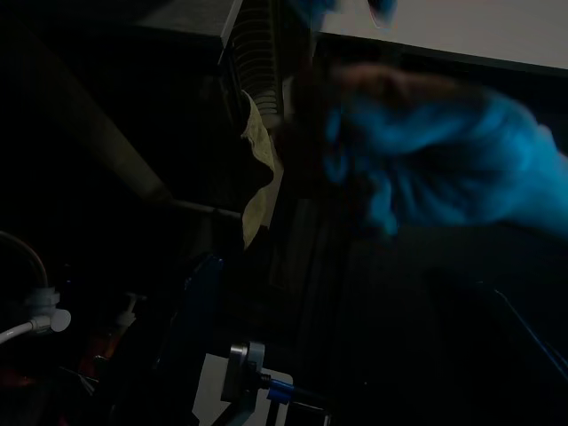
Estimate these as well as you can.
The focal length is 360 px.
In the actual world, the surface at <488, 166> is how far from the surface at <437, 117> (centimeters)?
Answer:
4.0 cm
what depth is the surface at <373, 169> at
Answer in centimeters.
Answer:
15.1 cm
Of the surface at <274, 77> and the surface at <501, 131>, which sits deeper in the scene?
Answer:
the surface at <274, 77>
